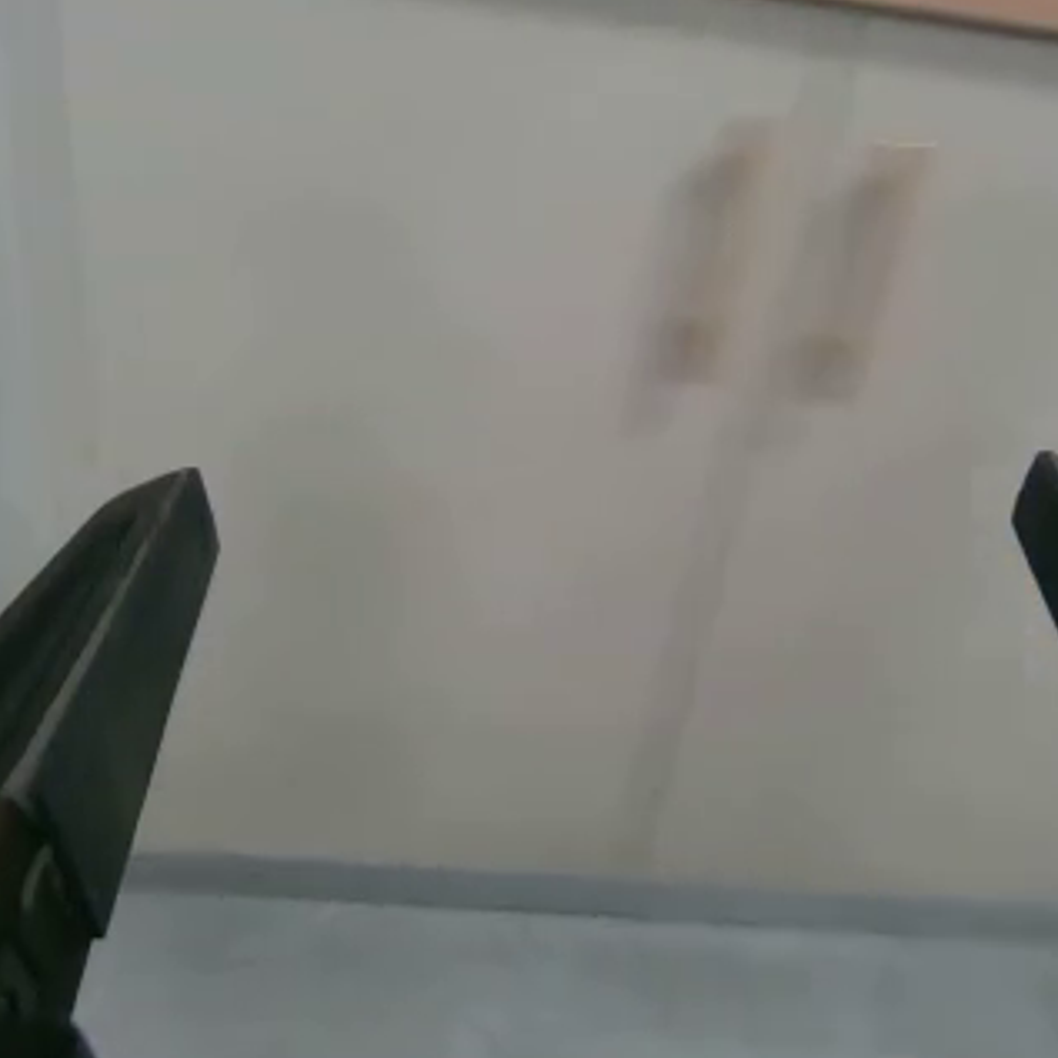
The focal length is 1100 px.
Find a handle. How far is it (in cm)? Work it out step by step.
Position in the image: (882, 198)
Edges: (822, 399), (899, 144)
Size in the image = sqrt((899 - 822)^2 + (399 - 144)^2) = 266 px
Actual size ≈ 14.0 cm
Distance = focal length * actual size / size in the image = 1100 * 14.0 / 266 = 57.9 cm
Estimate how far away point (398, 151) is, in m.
0.535
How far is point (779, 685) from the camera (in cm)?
74.4
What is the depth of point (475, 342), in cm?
59.3
